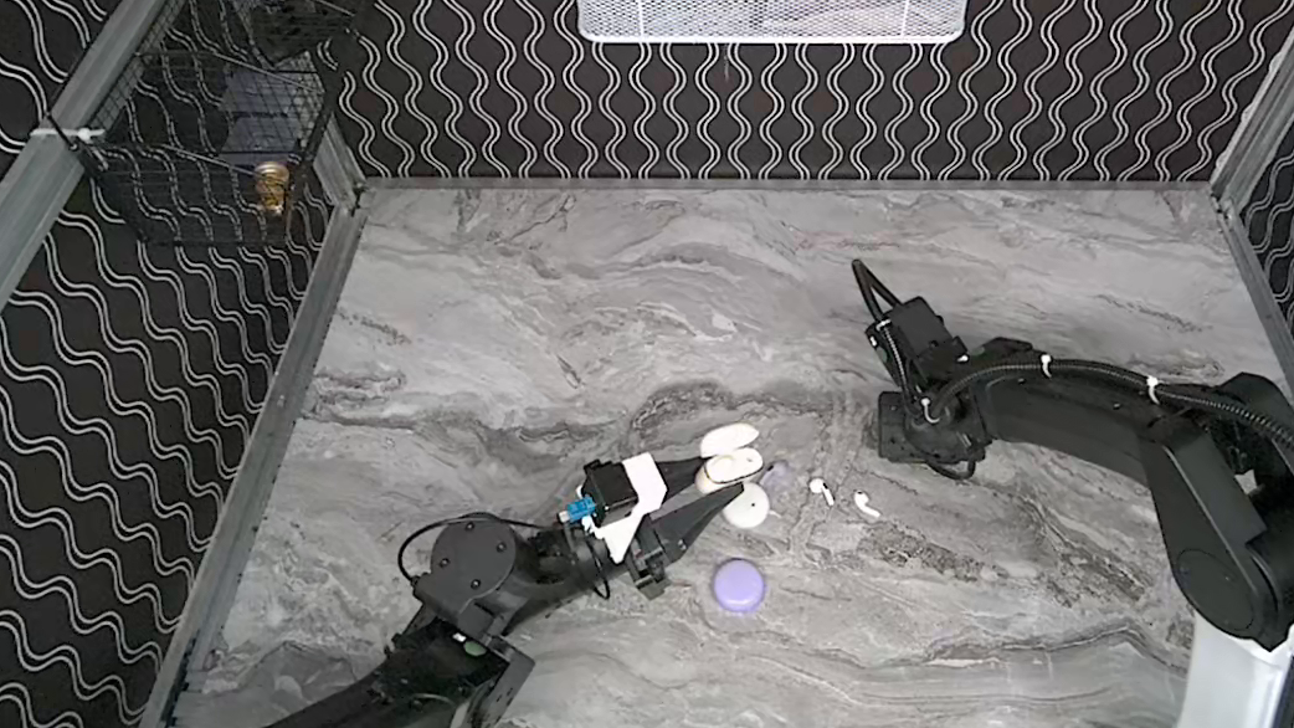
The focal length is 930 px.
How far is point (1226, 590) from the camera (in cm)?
51.6
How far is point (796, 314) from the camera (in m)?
1.105
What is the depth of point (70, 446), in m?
0.753
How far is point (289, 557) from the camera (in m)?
0.915
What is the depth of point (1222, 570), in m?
0.512
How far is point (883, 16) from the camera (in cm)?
91.6
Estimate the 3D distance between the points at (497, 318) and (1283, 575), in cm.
83.7
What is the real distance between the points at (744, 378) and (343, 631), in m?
0.469
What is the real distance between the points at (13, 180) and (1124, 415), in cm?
79.8
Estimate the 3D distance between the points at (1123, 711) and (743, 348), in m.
0.515
